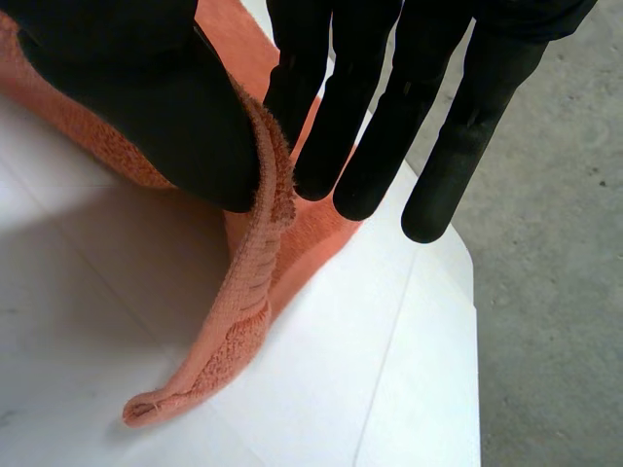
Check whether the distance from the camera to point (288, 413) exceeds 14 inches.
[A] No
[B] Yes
[A] No
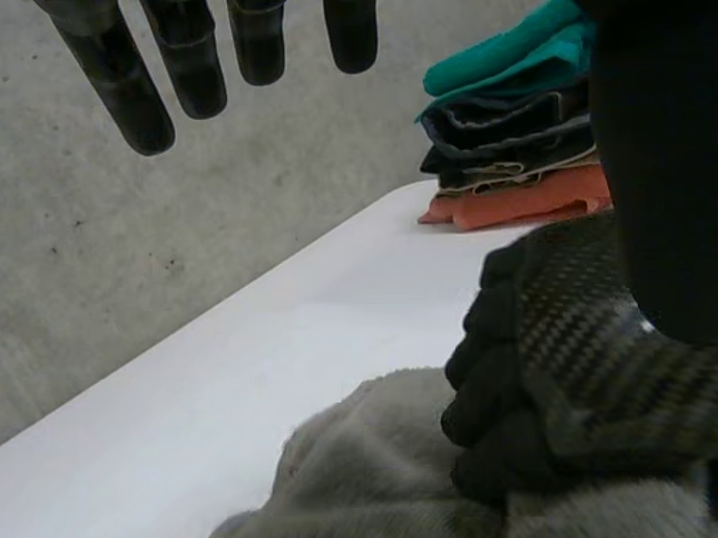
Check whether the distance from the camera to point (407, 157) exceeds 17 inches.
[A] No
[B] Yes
[B] Yes
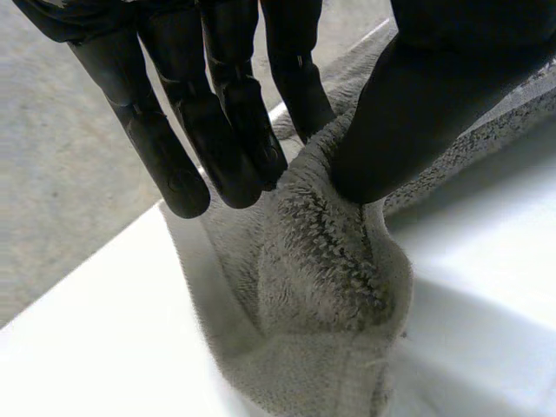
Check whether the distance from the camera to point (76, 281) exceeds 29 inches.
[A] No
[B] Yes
[A] No
